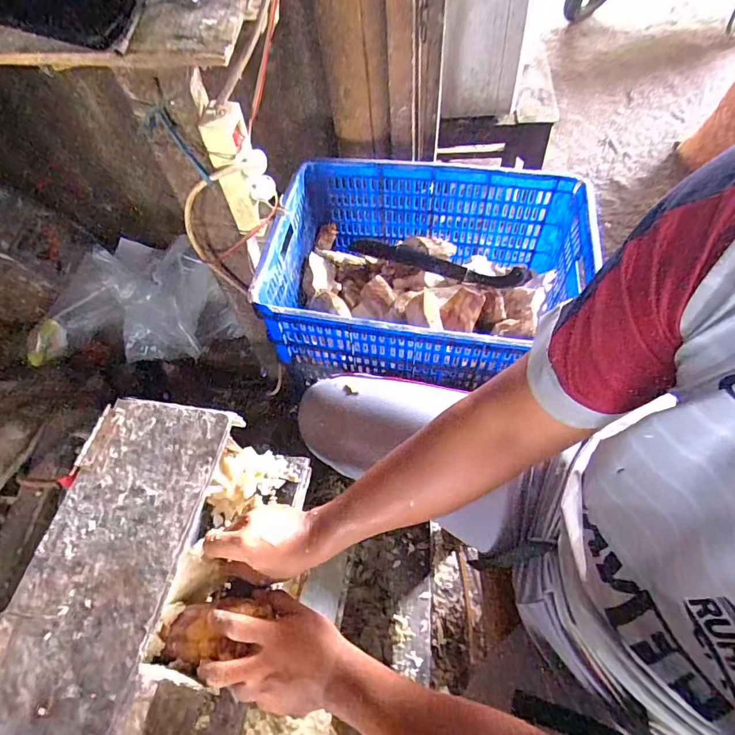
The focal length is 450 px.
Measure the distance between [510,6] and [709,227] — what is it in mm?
1143

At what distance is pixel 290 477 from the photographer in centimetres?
62.0

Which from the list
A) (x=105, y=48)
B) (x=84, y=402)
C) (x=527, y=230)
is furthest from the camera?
(x=84, y=402)

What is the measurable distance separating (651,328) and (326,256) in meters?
0.864

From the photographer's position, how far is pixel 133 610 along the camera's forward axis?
0.427 meters

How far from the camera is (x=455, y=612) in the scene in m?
1.079

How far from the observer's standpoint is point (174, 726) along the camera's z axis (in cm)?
46.7

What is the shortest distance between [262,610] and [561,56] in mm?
2333

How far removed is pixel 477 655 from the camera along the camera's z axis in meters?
1.025

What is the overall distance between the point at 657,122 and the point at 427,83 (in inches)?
49.88

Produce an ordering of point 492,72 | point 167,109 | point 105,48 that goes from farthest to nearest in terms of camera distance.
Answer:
point 492,72, point 167,109, point 105,48

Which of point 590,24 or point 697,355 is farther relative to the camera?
point 590,24

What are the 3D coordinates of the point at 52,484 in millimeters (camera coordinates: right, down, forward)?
(-742, 274, 1052)

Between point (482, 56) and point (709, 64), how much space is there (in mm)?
1286

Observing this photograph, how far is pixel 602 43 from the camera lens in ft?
6.617

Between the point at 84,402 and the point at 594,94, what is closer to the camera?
the point at 84,402

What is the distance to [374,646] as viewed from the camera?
3.399ft

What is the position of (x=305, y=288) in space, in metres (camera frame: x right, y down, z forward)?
(-0.143, -0.181, 1.029)

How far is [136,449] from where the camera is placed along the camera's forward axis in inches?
20.16

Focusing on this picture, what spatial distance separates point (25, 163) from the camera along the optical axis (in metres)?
1.346

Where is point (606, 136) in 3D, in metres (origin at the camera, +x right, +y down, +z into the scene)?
(0.937, -0.903, 1.750)

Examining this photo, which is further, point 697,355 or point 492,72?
point 492,72

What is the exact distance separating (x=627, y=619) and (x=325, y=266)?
888mm
